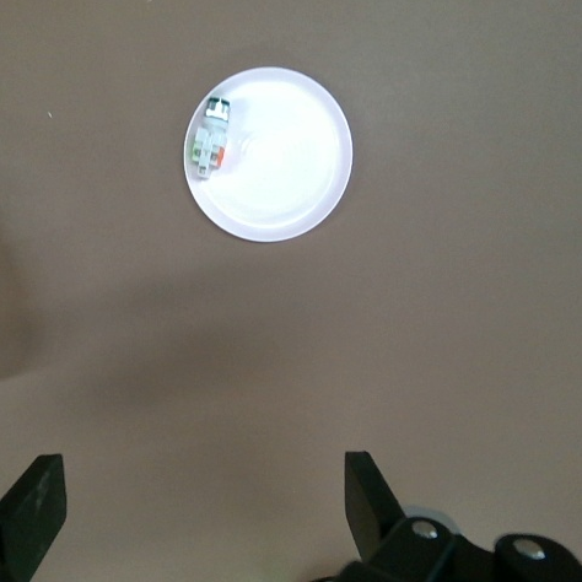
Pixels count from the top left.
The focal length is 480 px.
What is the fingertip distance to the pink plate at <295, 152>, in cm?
43.1 cm
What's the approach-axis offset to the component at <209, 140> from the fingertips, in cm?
35.9 cm
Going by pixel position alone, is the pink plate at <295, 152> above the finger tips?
yes
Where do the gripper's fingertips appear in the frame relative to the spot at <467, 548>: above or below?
above
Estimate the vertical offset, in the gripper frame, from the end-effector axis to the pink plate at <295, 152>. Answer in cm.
up 16.8 cm
